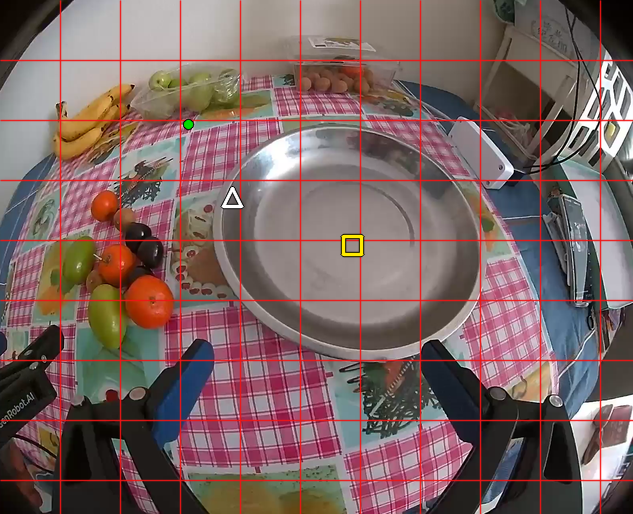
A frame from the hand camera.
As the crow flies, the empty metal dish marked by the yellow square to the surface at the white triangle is 11 cm.
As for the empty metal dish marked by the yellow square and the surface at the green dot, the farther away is the surface at the green dot.
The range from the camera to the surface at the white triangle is 19 cm.
